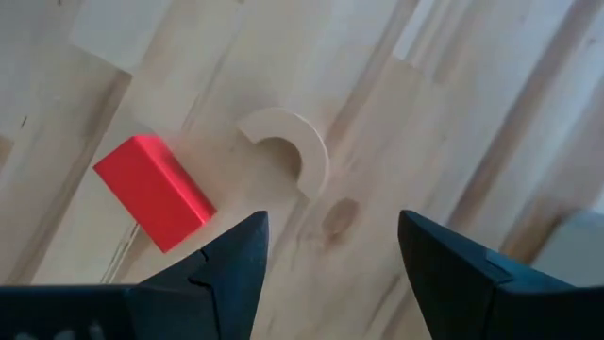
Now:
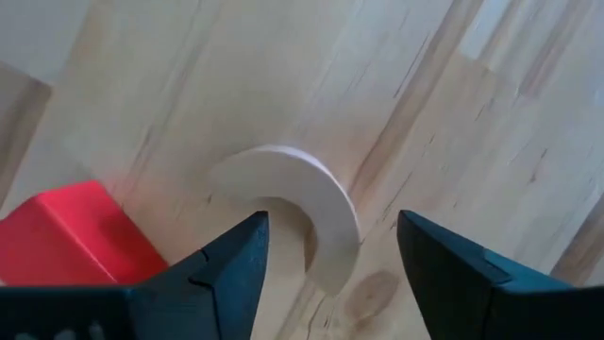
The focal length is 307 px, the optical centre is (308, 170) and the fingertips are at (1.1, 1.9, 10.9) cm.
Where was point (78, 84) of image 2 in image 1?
[149, 73]
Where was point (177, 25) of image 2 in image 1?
[217, 32]
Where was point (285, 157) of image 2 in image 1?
[284, 113]
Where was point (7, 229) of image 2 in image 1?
[114, 161]
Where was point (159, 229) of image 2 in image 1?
[197, 168]
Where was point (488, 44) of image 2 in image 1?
[412, 48]
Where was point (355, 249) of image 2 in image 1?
[328, 182]
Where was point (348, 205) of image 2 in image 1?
[324, 151]
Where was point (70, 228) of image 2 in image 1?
[156, 161]
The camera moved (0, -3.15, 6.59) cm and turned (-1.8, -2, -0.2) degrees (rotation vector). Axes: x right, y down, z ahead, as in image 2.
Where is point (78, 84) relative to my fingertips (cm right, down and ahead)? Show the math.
In image 1: (149, 73)
Lens distortion: small
With the camera's turn undone = (149, 73) rotated by (1.8, 2, 0.2) degrees = (161, 64)
Parallax in x = 161 - 78 = 83 px
Pixels from centre = 161 - 308 = -147 px
Depth = (focal length * move right - pixels from centre * move ahead) / parallax = (307 * 0 - (-147) * 6.59) / 83 = (0 - (-968.73)) / 83 = 968.73 / 83 = 11.7 cm
Right of the camera = (x - centre x) * depth / focal length = (78 - 308) * 11.7 / 307 = -8.8 cm
Down from the camera = (y - centre y) * depth / focal length = (84 - 170) * 11.7 / 307 = -3.3 cm
From the fingertips = (right, down, depth) - fingertips = (-8.8, -3.3, 11.7) - (1.1, 1.9, 10.9) = (-9.9, -5.2, 0.8) cm
Would closing now pinch that exact spot? no
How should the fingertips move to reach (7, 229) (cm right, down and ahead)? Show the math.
In image 1: (114, 161)
Lens distortion: small
With the camera's turn undone = (114, 161) rotated by (1.8, 2, 0.2) degrees = (128, 151)
Parallax in x = 128 - 7 = 121 px
Pixels from centre = 128 - 308 = -180 px
Depth = (focal length * move right - pixels from centre * move ahead) / parallax = (307 * 0 - (-180) * 6.59) / 121 = (0 - (-1186.2)) / 121 = 1186.2 / 121 = 9.8 cm
Right of the camera: about -9.8 cm
Down from the camera: about 1.9 cm
From the fingertips = (right, down, depth) - fingertips = (-9.8, 1.9, 9.8) - (1.1, 1.9, 10.9) = (-10.9, 0.0, -1.1) cm
Would closing now pinch that exact spot? no
